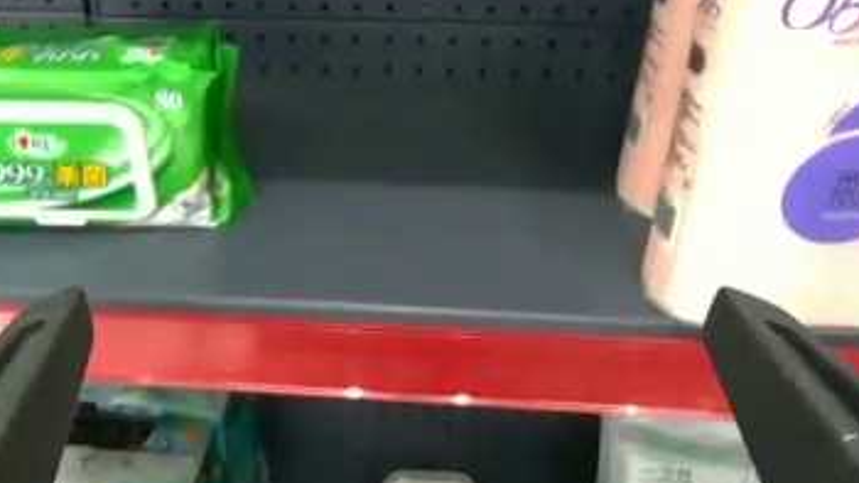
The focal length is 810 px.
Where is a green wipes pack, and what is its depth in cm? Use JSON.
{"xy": [57, 126], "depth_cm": 42.6}
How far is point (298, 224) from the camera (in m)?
0.477
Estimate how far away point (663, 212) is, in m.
0.389
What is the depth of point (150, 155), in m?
0.437
